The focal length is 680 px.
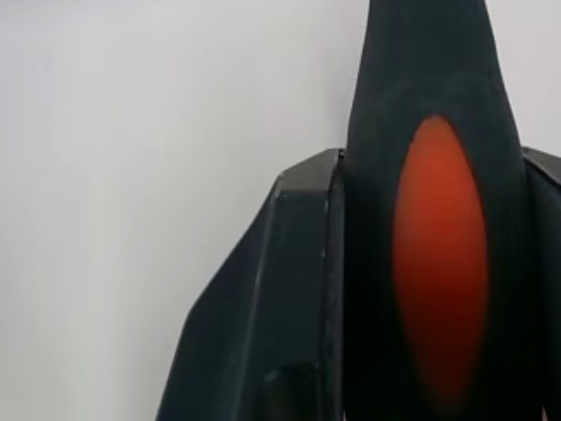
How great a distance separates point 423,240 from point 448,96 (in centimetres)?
1.9

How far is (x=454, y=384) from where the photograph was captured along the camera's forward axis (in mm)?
73

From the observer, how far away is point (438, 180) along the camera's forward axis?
0.076m

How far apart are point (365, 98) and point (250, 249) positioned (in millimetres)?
27

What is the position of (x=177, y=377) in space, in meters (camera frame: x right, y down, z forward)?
(-0.009, 0.015, 0.064)

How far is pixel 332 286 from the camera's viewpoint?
0.066 m

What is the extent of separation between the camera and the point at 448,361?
0.073m

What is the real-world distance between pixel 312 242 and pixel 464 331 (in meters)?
0.020

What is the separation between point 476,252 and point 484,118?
17 mm

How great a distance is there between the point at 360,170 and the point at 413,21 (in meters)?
0.022

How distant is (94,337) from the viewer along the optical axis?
0.557 ft

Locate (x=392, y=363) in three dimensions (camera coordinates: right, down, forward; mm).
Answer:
(12, 17, 76)

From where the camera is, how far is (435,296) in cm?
7.4

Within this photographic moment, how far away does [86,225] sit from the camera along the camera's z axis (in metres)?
0.189

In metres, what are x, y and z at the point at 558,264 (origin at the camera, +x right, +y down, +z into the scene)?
(0.029, 0.006, 0.069)

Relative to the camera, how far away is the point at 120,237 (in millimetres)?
186

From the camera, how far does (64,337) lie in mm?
171
